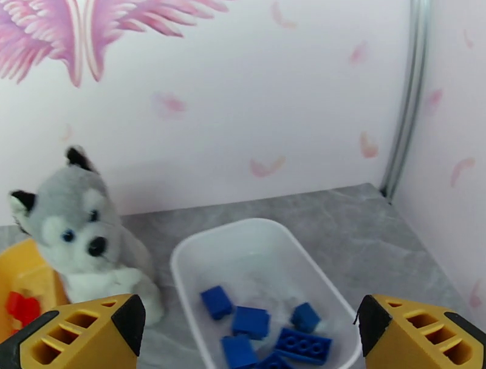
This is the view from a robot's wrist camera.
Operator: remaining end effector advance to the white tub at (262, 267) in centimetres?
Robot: 21.4 centimetres.
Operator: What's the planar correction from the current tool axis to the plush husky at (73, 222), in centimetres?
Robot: Left 15.7 centimetres, then down 2.7 centimetres.
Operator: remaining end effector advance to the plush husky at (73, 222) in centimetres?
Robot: 9.0 centimetres.
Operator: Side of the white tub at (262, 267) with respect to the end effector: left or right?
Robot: Right.
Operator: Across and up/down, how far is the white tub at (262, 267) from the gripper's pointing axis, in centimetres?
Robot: Right 1.7 centimetres, then down 19.1 centimetres.
